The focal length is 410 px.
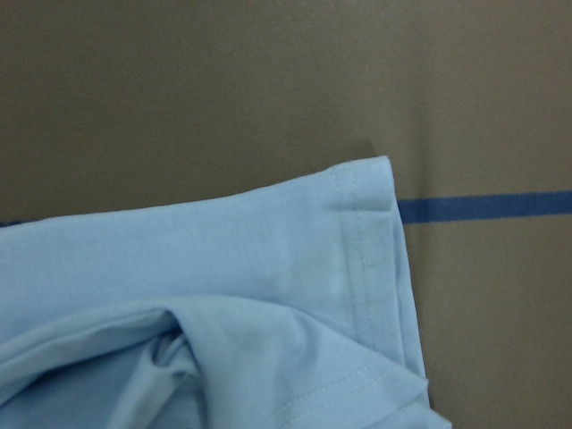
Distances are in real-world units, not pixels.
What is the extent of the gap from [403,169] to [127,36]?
112mm

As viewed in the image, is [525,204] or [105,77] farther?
[525,204]

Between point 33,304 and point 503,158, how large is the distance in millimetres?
186

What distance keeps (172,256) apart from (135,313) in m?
0.024

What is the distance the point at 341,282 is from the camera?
160 millimetres

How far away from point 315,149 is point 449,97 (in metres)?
0.055

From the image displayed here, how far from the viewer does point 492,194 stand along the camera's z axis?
0.546ft

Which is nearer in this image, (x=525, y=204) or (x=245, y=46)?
(x=245, y=46)

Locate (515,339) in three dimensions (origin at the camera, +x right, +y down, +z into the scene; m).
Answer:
(0.099, 0.055, 0.178)

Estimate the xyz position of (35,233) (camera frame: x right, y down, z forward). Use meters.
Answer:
(-0.090, 0.007, 0.148)

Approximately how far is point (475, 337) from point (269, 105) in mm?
130

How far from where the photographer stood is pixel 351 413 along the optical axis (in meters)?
0.159

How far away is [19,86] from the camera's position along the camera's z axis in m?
0.144

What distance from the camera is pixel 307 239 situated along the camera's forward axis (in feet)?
0.508

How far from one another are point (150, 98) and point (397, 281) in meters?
0.116

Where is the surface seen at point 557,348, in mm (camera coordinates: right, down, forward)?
(119, 59, 181)

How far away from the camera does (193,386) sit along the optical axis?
0.493 feet

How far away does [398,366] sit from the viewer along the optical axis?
164 mm

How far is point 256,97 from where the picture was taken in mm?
152

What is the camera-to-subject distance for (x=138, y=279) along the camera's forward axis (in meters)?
0.151

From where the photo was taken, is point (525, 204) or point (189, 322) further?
point (525, 204)
